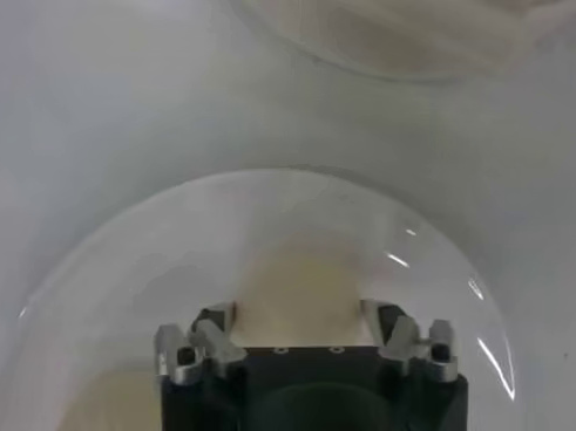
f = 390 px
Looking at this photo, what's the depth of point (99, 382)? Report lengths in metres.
About 0.222 metres.
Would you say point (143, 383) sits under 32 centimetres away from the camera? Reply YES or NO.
YES
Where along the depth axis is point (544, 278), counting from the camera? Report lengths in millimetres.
Somewhere near 254 millimetres.
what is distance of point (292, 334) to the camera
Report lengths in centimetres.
Roughly 24.7 centimetres from the viewpoint.
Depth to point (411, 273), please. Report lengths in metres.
I'd estimate 0.240 metres.
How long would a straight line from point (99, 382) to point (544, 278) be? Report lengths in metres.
It comes to 0.288 metres.
